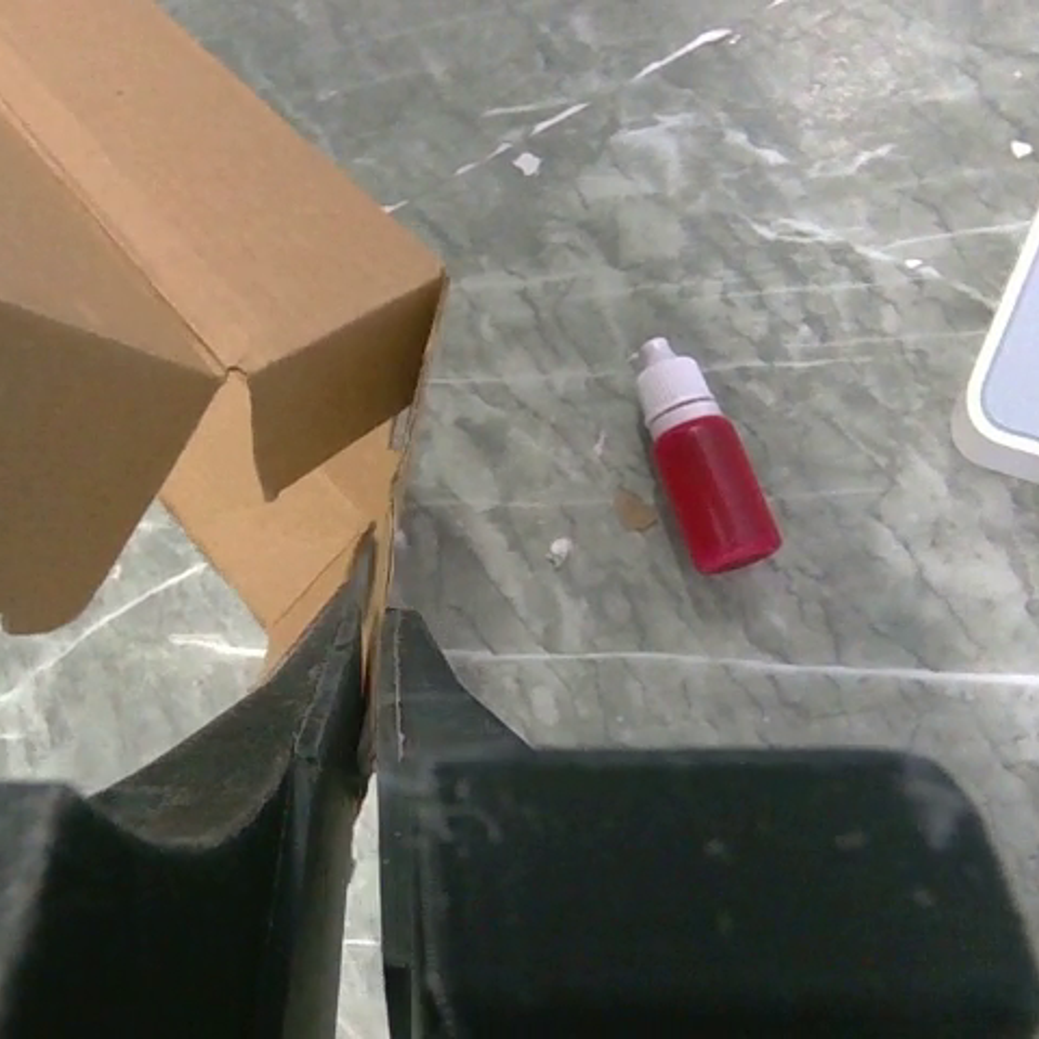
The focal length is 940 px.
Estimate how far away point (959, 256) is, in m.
0.222
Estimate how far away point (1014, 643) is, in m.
0.204
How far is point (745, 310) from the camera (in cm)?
23.9
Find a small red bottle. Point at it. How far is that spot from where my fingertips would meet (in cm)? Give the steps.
Where the fingertips would meet: at (374, 633), depth ~ 14.9 cm
Small red bottle: at (702, 457), depth ~ 21.8 cm
Ahead = object depth - fingertip depth = 21.8 - 14.9 = 6.9 cm
Right of the fingertips ~ 7.3 cm
Down from the fingertips ~ -3.2 cm
Total distance = sqrt(ahead**2 + right**2 + down**2) = sqrt(6.9**2 + 7.3**2 + (-3.2)**2) = 10.5 cm
